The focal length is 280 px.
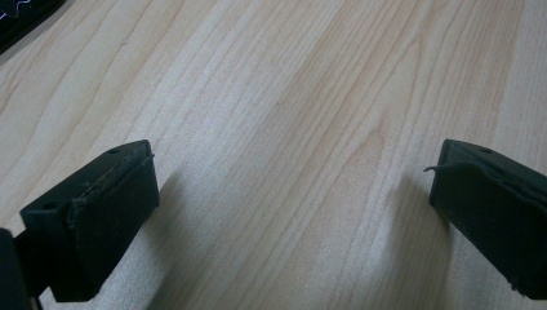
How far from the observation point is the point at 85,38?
0.405 feet

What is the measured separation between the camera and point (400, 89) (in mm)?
113

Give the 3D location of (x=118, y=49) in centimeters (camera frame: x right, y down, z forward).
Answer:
(-6.8, -4.6, 12.1)

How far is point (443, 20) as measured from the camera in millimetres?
129

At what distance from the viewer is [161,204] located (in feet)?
0.310

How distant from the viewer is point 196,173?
99 mm

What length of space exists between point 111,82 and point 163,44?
1.06 inches

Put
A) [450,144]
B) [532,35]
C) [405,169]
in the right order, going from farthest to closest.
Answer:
[532,35], [405,169], [450,144]

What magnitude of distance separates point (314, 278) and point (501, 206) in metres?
0.053

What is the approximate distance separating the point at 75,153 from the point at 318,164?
89 millimetres

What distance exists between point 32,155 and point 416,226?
0.451 ft

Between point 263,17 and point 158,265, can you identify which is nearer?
point 158,265

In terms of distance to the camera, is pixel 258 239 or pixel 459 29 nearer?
pixel 258 239

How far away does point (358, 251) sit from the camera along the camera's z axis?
90 mm

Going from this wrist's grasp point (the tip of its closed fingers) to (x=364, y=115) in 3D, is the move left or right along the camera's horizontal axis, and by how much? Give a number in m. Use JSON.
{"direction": "right", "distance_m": 0.025}

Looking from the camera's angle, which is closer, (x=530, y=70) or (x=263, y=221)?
(x=263, y=221)

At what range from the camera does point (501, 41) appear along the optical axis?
4.90 inches

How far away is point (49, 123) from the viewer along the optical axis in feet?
0.349

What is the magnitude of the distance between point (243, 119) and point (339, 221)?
0.168 ft

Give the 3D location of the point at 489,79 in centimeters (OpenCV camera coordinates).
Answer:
(9.0, -3.2, 11.6)

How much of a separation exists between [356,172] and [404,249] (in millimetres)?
29

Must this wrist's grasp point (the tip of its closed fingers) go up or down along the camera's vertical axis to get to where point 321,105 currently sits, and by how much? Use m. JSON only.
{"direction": "up", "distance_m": 0.022}

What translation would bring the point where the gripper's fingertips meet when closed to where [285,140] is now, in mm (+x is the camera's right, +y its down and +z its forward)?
(-5, -8, -7)

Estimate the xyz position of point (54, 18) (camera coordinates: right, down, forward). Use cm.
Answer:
(-10.1, -6.3, 12.8)

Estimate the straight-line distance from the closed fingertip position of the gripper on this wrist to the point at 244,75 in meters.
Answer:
0.041

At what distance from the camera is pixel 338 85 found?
11.4 centimetres

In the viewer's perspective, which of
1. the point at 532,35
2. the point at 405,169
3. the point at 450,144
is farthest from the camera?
the point at 532,35
